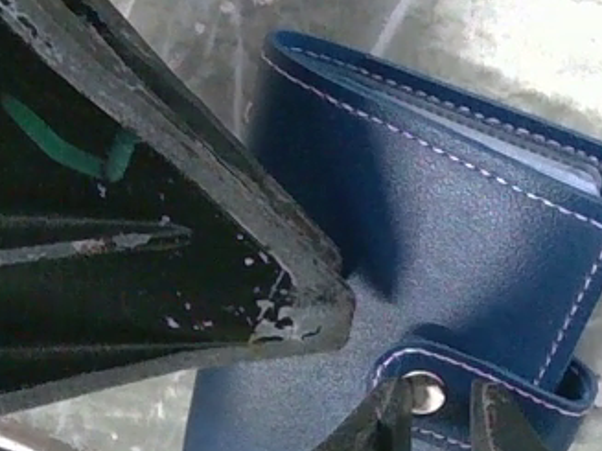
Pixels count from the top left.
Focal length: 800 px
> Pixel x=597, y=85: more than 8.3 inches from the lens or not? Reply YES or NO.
NO.
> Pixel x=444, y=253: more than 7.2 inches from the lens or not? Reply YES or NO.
NO.
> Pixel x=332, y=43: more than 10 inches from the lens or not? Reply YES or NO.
NO.
